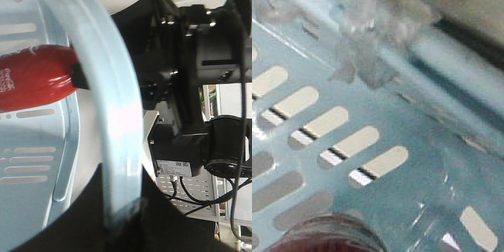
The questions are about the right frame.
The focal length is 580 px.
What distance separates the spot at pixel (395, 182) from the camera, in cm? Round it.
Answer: The depth is 28 cm.
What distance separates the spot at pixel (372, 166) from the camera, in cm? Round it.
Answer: The depth is 28 cm.
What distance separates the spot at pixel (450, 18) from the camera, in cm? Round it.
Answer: The depth is 20 cm.
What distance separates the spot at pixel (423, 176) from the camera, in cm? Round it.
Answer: The depth is 28 cm.
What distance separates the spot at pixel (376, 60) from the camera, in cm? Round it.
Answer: The depth is 13 cm.
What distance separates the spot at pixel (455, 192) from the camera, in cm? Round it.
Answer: The depth is 28 cm.
